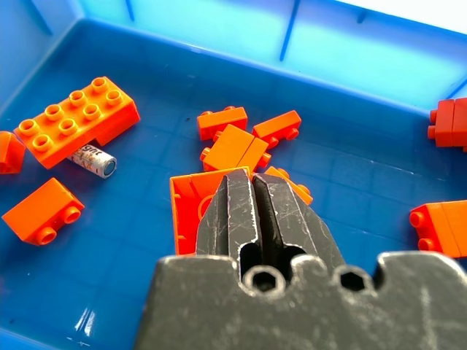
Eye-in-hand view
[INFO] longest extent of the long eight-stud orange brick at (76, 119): 2.4 inches
